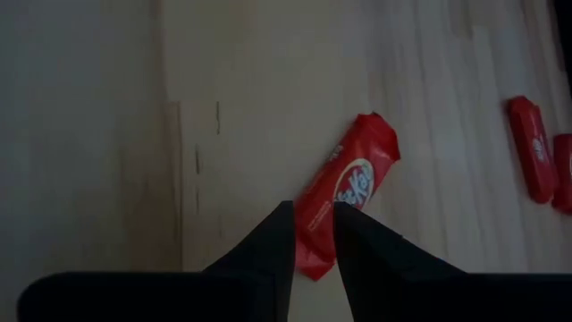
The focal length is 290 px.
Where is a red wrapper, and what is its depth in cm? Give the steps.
Position in the image: (349, 179)
Opposite edges: (314, 177), (361, 207)
Span in the image = √((361 - 314)² + (207 - 177)²) = 56 px
Real span ≈ 2.8 cm
Depth = focal length × real span / span in the image = 290 × 2.8 / 56 = 14.5 cm
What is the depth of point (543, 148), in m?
0.24
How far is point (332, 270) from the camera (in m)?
0.15
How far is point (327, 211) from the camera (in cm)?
13.8
